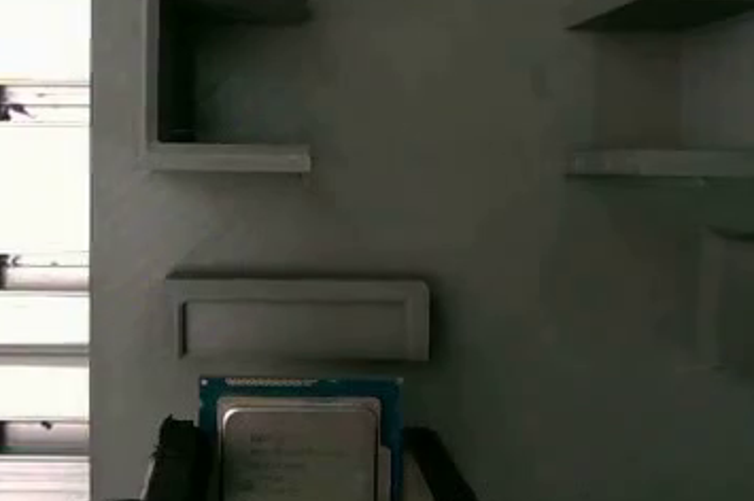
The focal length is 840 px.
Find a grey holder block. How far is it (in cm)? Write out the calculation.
Pixel: (228, 317)
Edges: (173, 319), (427, 319)
Size in the image = 427 - 173 = 254 px
Actual size ≈ 5.5 cm
Depth = focal length * actual size / size in the image = 840 * 5.5 / 254 = 18.2 cm
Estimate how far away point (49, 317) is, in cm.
20.0
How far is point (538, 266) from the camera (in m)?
0.194
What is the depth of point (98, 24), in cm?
19.1
